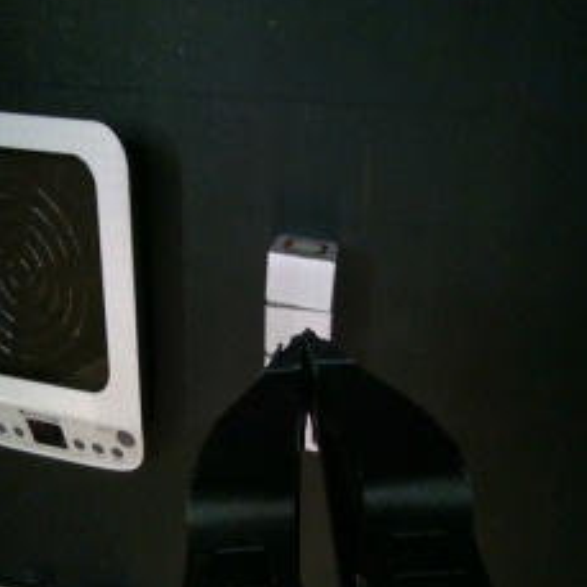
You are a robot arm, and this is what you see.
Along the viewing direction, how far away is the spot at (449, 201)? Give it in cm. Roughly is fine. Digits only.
23
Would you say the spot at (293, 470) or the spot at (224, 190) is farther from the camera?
spot at (224, 190)
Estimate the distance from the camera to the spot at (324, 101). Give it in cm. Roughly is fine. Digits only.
23
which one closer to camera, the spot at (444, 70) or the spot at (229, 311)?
spot at (444, 70)
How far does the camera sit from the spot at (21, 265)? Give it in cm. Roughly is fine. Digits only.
24
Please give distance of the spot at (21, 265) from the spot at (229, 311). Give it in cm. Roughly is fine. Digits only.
13
